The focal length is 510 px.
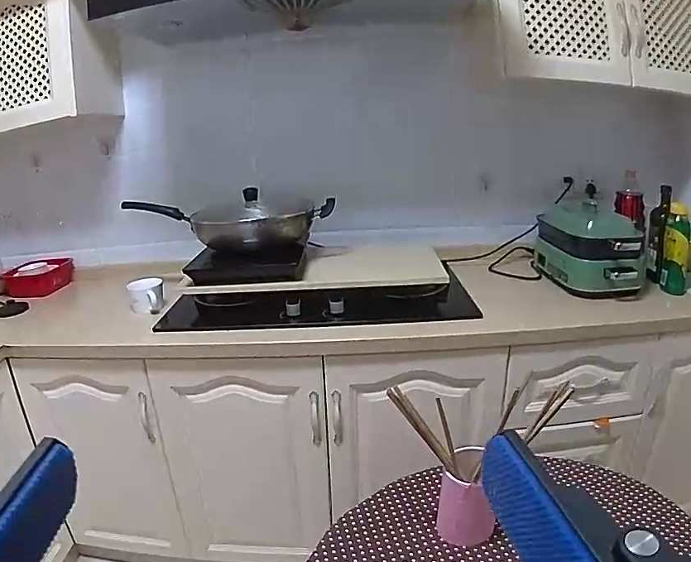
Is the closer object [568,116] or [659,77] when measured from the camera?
[659,77]

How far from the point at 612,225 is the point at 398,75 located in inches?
28.57

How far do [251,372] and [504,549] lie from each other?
65.0cm

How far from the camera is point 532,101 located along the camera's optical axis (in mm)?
1413

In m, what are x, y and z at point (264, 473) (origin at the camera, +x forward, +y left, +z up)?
(1.134, 0.183, -0.454)

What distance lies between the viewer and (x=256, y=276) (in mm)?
1130

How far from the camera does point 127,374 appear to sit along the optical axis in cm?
105.5

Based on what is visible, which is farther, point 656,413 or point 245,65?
point 245,65

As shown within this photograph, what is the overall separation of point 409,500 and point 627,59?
3.808 feet

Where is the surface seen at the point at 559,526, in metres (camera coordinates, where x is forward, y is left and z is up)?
(0.075, -0.038, -0.041)

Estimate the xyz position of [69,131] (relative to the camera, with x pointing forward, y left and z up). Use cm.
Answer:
(142.5, 87.2, 49.4)

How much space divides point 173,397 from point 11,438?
45.6 centimetres

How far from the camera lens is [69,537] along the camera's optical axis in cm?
121.5

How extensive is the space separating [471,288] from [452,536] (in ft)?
2.56

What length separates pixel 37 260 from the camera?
1.55 meters

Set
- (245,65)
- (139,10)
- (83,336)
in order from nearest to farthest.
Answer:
(139,10)
(83,336)
(245,65)

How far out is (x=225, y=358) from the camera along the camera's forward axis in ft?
3.42

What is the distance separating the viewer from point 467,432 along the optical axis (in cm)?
109.8

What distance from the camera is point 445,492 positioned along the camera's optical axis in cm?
57.8

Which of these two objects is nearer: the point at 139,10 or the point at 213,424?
the point at 139,10

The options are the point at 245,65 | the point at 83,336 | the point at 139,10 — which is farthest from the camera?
the point at 245,65

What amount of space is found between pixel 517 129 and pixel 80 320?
52.94 inches

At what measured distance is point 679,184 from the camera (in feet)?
4.69
